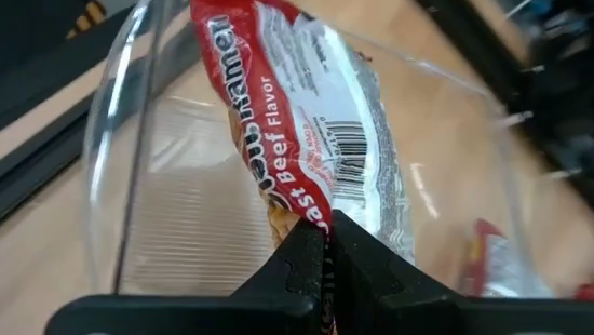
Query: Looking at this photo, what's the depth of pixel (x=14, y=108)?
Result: 19.1cm
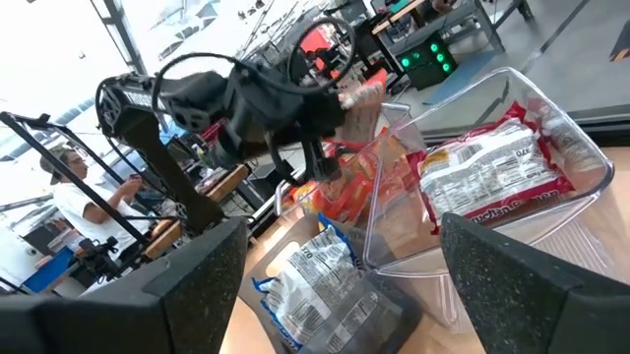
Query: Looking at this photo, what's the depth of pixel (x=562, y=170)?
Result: 28.4cm
